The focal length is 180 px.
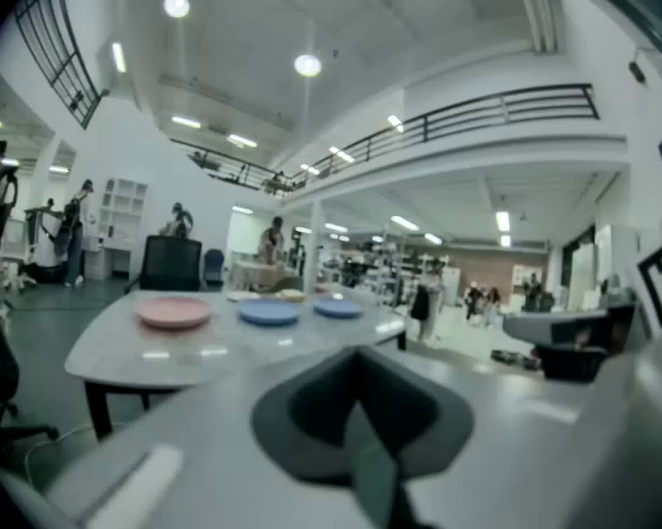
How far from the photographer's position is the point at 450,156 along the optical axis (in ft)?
6.187

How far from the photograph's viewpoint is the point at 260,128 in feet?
20.363

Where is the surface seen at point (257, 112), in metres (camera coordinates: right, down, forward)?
(-2.810, -5.397, 5.318)

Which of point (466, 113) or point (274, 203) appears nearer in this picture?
point (466, 113)

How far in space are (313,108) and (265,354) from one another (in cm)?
711.9

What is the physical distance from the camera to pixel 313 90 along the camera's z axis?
4.231m

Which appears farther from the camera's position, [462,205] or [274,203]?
[274,203]

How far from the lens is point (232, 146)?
22.937 feet

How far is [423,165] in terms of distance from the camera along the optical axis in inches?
86.81

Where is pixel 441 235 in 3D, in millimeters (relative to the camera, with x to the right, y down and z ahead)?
(3889, -1032, 5762)

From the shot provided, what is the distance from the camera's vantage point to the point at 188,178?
3.255m

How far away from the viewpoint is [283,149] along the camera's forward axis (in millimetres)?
7022

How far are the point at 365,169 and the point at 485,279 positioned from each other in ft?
20.669

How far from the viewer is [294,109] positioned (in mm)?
5173

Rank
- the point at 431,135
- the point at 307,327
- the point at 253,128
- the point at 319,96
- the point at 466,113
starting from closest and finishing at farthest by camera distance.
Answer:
1. the point at 307,327
2. the point at 466,113
3. the point at 431,135
4. the point at 319,96
5. the point at 253,128

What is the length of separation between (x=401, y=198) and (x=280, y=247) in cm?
277.3

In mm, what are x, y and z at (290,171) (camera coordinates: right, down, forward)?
(-2031, -4467, 8285)

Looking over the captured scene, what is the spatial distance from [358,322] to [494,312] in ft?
16.669

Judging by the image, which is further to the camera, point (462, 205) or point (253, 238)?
point (253, 238)

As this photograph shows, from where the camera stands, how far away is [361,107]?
3.623m

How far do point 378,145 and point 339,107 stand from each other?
2.059 metres

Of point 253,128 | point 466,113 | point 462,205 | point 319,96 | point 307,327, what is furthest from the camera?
point 253,128

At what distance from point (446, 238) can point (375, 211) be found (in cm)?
338.1
